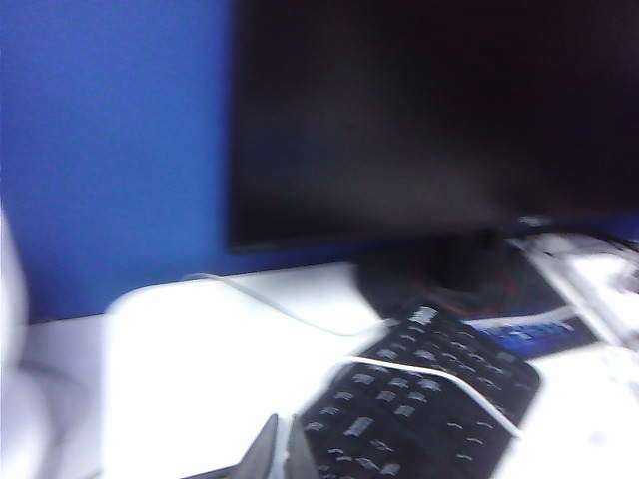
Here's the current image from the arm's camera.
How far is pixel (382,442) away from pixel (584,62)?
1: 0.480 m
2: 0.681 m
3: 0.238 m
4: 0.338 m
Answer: 4
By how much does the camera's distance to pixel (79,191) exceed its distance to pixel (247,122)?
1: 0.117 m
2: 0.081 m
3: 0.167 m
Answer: 1
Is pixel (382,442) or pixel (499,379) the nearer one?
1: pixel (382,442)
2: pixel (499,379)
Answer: 1
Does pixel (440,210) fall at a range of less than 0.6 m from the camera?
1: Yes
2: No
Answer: 1
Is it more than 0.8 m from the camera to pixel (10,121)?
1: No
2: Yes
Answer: 1
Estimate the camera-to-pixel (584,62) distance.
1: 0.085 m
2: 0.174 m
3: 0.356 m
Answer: 3
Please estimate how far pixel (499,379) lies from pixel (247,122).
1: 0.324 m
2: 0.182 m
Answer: 1
